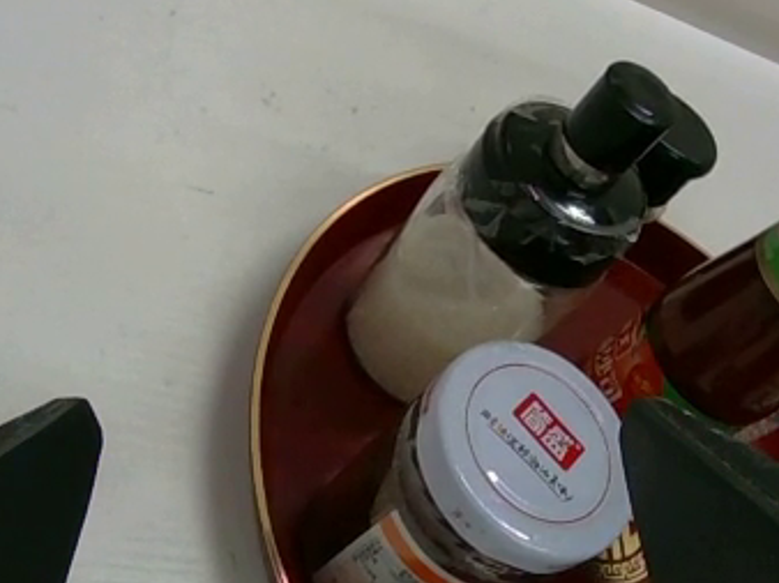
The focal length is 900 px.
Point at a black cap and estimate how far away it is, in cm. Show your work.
Pixel: (628, 109)
Endpoints: (580, 158), (658, 80)
Size in pixels = sqrt((658 - 580)^2 + (158 - 80)^2) = 110 px
Real size ≈ 3.1 cm
Distance = focal length * real size / size in pixels = 900 * 3.1 / 110 = 25.4 cm
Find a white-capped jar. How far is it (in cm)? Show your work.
Pixel: (501, 491)
Endpoints: (399, 435), (541, 577)
Size in pixels = sqrt((541 - 399)^2 + (577 - 435)^2) = 201 px
Real size ≈ 5.0 cm
Distance = focal length * real size / size in pixels = 900 * 5.0 / 201 = 22.4 cm
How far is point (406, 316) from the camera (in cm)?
31.1
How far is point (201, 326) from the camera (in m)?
0.32
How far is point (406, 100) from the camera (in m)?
0.44
